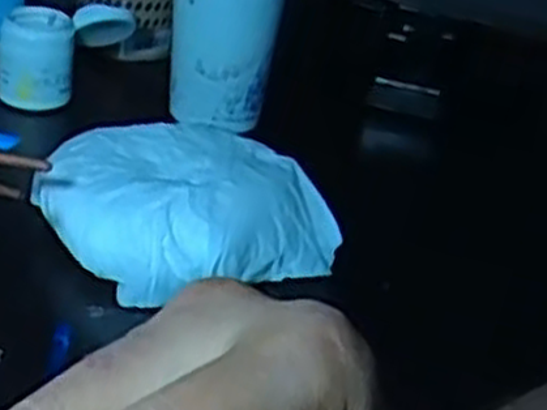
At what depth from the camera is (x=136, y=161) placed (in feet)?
1.548

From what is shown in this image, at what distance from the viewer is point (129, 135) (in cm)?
49.5

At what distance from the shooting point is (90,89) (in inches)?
24.86

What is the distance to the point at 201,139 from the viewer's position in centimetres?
49.7

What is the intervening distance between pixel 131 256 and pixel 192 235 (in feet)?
0.090

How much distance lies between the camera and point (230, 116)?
23.19 inches

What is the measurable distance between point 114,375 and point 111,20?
44.3cm

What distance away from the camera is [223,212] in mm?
436

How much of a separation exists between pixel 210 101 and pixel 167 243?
0.178 m

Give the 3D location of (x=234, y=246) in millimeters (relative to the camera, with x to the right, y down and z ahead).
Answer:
(-17, 18, 435)

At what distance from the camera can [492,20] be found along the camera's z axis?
2.240ft

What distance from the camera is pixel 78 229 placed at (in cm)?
43.5

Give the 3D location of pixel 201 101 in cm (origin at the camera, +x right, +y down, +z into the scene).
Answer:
(-4.2, -6.0, 58.3)

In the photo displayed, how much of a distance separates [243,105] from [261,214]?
154 mm

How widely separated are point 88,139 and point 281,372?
1.106 feet

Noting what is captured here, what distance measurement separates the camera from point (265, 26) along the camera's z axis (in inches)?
22.17

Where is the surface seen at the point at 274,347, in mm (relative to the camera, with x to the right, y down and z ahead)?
(0, 24, 171)
